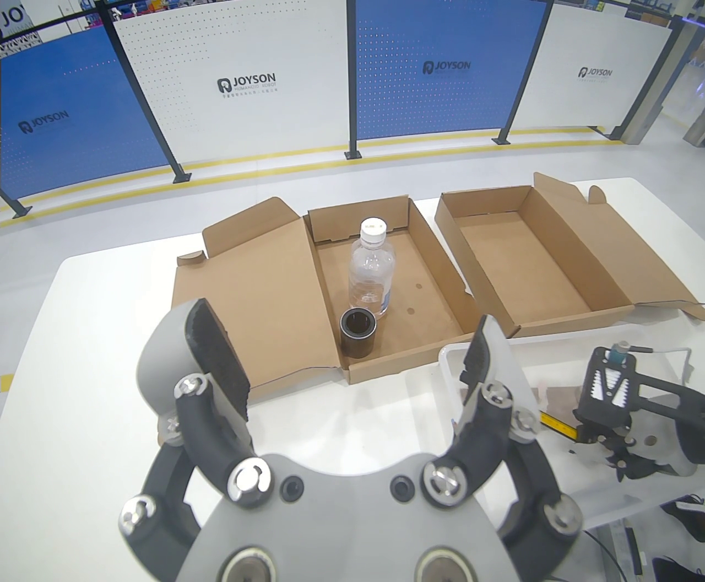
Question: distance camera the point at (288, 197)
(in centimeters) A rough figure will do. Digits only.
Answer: 201

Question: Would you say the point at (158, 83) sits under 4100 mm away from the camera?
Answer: Yes.

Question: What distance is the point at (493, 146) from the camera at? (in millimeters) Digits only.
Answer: 2380

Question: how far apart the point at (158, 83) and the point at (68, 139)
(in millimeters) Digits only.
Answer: 857

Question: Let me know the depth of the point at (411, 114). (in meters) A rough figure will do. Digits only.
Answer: 2.19

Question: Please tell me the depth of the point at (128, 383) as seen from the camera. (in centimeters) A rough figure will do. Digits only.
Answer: 39

